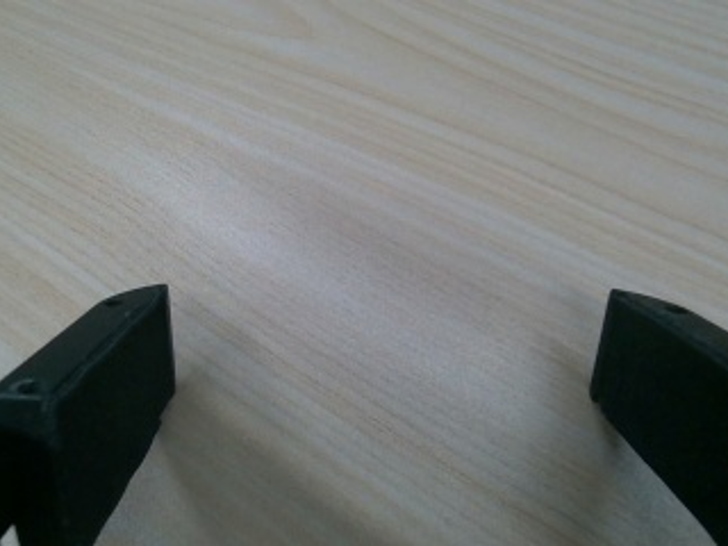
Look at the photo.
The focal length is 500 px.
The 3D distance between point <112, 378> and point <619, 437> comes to 3.7 in.
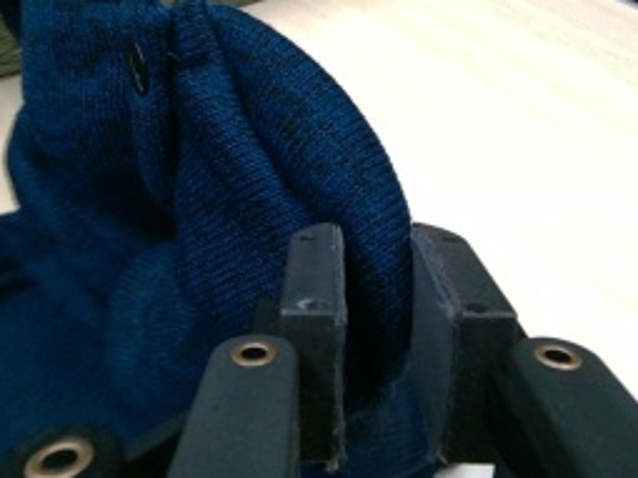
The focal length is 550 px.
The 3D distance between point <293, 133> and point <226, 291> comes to 1.3 in.
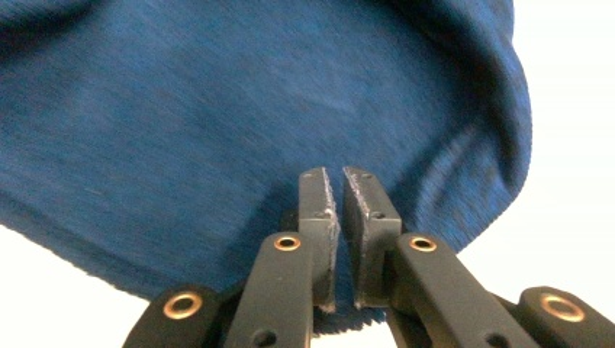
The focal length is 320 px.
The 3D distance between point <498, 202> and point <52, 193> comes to 6.4 in.
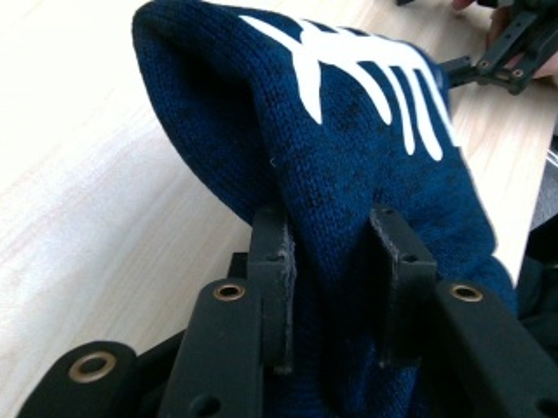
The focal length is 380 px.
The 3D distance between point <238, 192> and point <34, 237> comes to 5.2 in.
